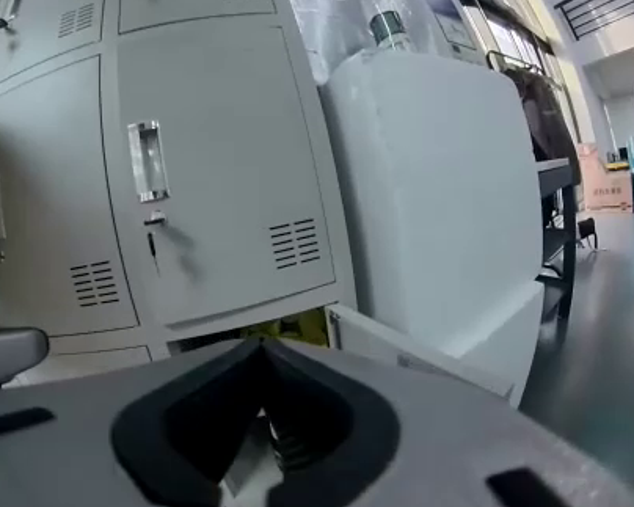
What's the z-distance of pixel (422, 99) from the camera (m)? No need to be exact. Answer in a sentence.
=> The range from the camera to pixel (422, 99) is 0.31 m.
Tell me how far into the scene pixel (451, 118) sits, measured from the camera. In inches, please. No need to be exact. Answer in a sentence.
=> Measured from the camera, pixel (451, 118) is 13 in away.
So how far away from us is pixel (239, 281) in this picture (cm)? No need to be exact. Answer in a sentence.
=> In camera coordinates, pixel (239, 281) has a depth of 30 cm.
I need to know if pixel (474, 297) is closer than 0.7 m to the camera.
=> yes
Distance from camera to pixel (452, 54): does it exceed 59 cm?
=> yes
